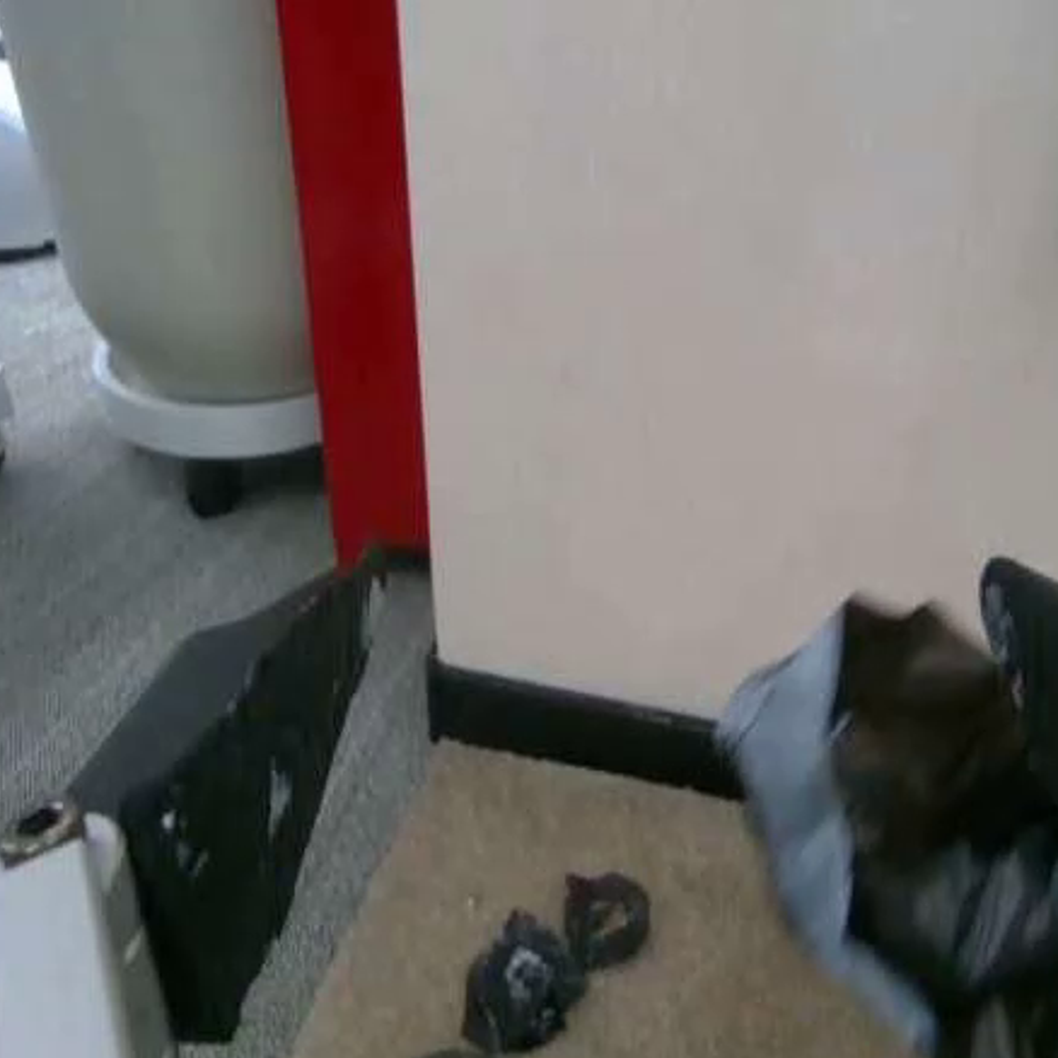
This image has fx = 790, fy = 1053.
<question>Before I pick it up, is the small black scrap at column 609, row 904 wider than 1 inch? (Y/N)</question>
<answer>Y</answer>
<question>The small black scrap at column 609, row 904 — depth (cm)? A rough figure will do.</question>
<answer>56 centimetres</answer>
